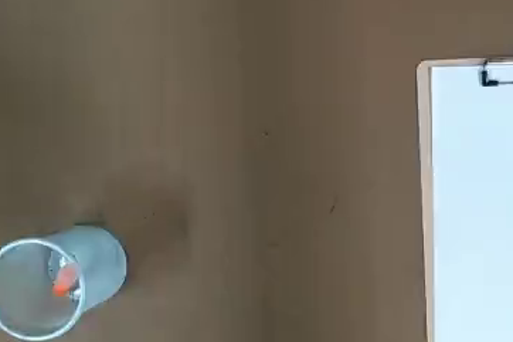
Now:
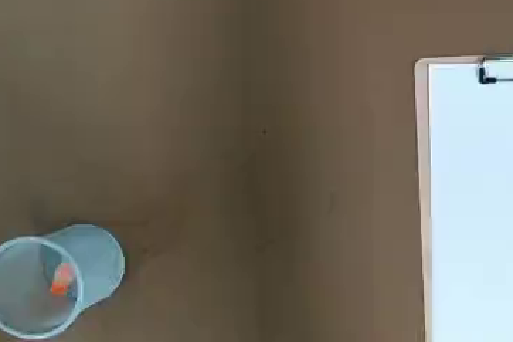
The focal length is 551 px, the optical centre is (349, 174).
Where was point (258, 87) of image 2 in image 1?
[260, 89]
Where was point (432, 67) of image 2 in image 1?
[435, 69]
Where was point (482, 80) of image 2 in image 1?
[484, 82]
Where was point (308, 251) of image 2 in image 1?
[310, 253]
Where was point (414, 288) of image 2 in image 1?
[416, 291]
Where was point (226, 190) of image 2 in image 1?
[228, 192]
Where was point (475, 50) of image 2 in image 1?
[476, 52]
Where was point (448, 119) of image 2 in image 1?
[450, 122]
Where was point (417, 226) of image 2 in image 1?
[419, 228]
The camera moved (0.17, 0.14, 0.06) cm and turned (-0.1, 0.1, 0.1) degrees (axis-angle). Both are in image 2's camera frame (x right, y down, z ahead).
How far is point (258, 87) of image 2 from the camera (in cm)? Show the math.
In image 1: (260, 89)
Lens distortion: small
Without the rotation = (260, 89) rotated by (0.1, -0.1, -0.1) degrees = (259, 88)
Parallax in x = 259 − 258 = 1 px, too small to triangulate
Depth ≈ 55.8 cm
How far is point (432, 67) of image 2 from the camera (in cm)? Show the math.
In image 1: (435, 69)
Lens distortion: small
Without the rotation = (435, 69) rotated by (0.1, -0.1, -0.1) degrees = (434, 68)
Parallax in x = 434 − 432 = 2 px, too small to triangulate
Depth ≈ 55.4 cm
